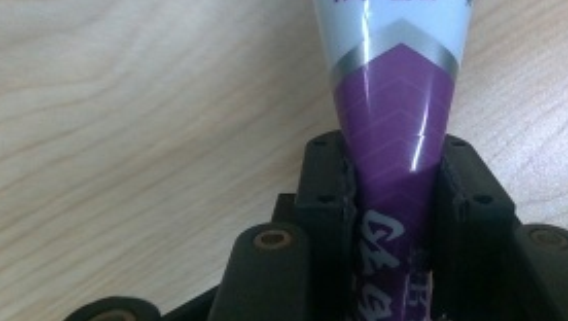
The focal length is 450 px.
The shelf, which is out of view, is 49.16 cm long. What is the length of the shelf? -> The shelf is 49.16 cm long.
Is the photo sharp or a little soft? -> The photo is a little soft, with fine details slightly blurred.
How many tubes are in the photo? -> Just one
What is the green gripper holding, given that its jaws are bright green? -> The jaws are black, not bright green; they're around a tube.
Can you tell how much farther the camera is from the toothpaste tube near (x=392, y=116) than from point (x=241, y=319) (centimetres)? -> ~2.6 centimetres
